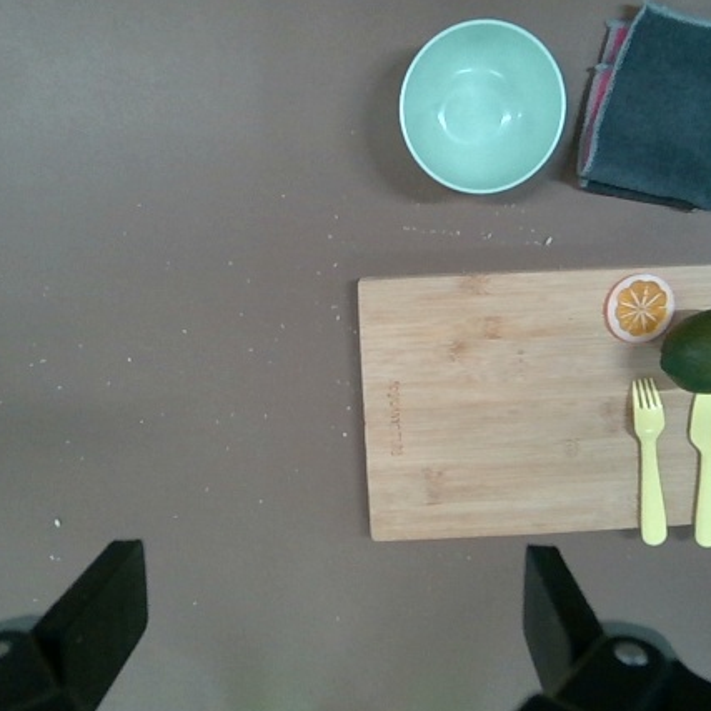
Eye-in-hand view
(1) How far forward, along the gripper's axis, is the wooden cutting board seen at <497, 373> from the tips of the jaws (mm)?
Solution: 381 mm
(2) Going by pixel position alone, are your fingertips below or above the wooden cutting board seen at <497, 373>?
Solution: below
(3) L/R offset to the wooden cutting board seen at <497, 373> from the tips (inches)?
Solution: right: 4.3 in
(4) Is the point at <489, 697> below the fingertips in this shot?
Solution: yes
